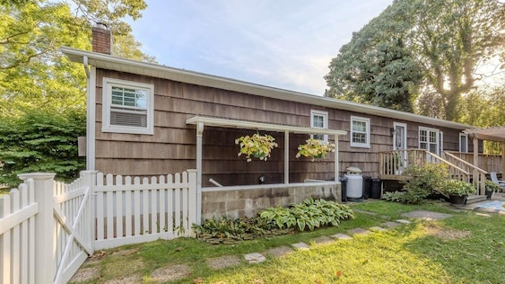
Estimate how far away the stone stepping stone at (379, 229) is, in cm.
451.6
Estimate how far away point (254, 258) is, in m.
3.262
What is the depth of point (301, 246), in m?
3.678
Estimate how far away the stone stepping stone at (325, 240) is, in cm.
396.3
